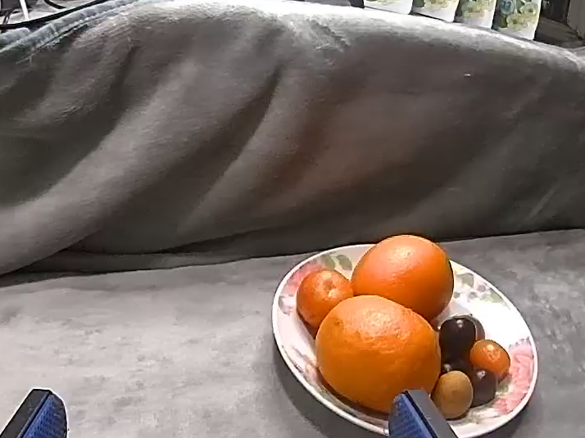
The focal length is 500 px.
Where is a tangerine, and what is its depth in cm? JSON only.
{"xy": [376, 347], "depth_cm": 23.9}
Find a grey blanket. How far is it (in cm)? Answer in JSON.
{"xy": [207, 125], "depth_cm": 32.9}
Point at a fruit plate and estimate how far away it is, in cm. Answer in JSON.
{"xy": [476, 295], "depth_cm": 33.8}
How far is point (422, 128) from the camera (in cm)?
37.2
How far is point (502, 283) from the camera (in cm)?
39.0
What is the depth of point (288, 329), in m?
0.30
